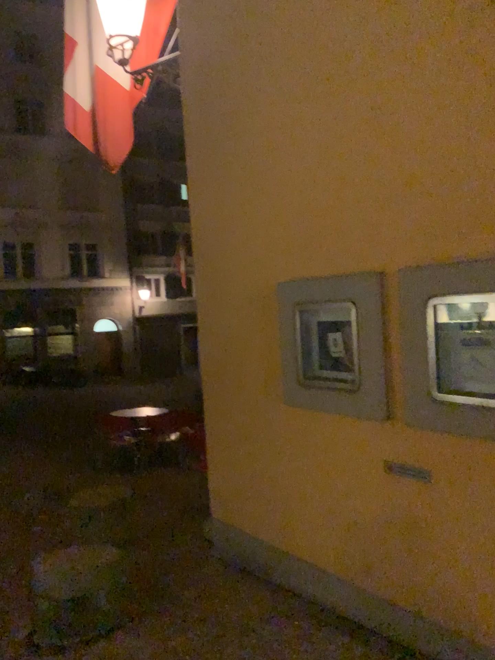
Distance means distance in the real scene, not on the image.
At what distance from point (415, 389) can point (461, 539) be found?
25.7 inches

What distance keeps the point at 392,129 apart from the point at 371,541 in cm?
198

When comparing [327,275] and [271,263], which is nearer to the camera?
[327,275]

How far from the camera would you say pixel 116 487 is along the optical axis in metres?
4.62

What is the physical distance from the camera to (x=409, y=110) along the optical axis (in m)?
2.40

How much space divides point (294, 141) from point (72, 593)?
2716 millimetres

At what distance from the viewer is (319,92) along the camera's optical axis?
2.82 meters

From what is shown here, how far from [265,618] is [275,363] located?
1.37 meters

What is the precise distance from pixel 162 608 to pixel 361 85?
2992 millimetres

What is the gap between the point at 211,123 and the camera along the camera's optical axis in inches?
141

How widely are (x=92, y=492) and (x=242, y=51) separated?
3487 mm

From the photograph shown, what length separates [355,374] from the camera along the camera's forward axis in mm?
2674

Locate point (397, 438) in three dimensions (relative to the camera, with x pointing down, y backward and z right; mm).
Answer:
(538, -2562, 702)

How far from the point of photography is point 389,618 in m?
2.67

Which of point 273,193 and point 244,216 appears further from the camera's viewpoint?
point 244,216

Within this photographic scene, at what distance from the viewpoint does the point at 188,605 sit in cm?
315

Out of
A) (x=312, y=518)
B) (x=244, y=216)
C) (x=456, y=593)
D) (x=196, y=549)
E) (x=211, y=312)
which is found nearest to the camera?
(x=456, y=593)

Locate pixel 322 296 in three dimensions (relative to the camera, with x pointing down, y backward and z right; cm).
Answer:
(-14, -285, 39)

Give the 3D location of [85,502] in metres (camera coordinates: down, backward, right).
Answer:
(1.44, -4.41, -1.29)

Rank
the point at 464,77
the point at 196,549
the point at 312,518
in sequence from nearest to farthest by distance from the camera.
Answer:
the point at 464,77
the point at 312,518
the point at 196,549

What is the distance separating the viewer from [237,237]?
346 cm

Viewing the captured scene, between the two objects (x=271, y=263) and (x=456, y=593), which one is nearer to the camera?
(x=456, y=593)

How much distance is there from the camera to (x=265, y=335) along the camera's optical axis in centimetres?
330
